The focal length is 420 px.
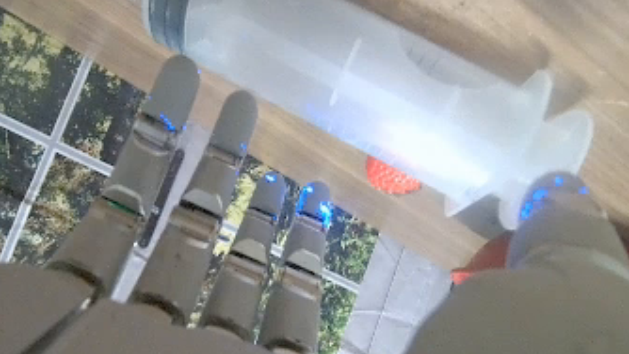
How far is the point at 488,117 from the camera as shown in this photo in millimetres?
159

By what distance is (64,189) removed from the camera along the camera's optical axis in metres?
0.471

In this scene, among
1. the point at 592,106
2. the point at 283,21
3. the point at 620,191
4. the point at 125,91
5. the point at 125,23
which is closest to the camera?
the point at 283,21

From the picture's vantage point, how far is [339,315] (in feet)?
1.963

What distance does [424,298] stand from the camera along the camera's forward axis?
65.6cm

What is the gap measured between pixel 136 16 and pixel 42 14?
0.174 meters

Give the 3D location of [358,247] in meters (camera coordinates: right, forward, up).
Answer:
(0.061, 0.617, -0.097)

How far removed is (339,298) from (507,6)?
48.6 cm

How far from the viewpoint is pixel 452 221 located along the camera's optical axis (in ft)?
1.389

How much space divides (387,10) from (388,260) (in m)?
0.484

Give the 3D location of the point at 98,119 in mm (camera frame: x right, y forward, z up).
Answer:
(-262, 491, 64)

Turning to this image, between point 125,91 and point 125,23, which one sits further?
point 125,91

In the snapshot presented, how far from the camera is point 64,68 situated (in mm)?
481

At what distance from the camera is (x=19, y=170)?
0.454 metres

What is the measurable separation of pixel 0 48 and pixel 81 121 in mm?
111

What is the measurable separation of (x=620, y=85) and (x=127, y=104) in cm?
47.6

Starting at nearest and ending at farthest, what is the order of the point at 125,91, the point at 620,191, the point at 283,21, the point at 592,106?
the point at 283,21, the point at 592,106, the point at 620,191, the point at 125,91

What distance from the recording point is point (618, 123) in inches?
7.82

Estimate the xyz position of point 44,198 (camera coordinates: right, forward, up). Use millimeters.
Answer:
(-320, 462, -23)

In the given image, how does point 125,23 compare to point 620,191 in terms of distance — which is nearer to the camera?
point 620,191

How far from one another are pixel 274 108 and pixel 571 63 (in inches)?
8.63

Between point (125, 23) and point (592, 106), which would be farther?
point (125, 23)

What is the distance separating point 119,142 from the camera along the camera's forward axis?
1.634ft
